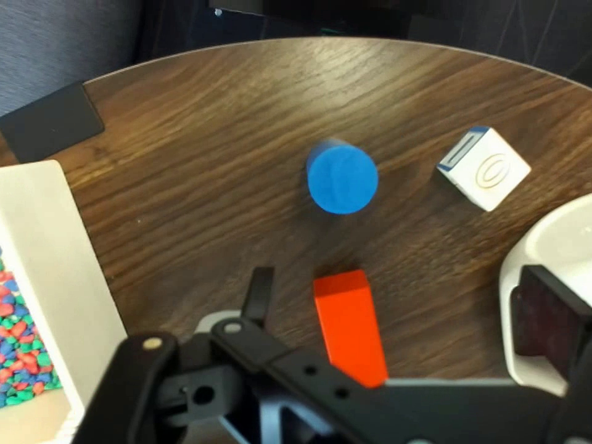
> Distance from the red block at (351, 326) to the blue cylinder at (343, 179) in cm? Round it. Leave out the unit.
9
> How far is the spot at (491, 337) from where the picture was taken in cm? Round it. Leave out the unit.
27
> The blue cylinder at (343, 179) is how far from the camera in cm? Round it. Leave out the unit.
19
> I want to know how far the letter block at (490, 169) is from the spot at (501, 332). Answer in cm. Round it. Leave out the unit.
11
> Need the farther of the spot at (105, 222) and the letter block at (490, 169) from the camera.
spot at (105, 222)
> Of the red block at (351, 326) and the spot at (223, 34), which lies nearer to the camera?
red block at (351, 326)
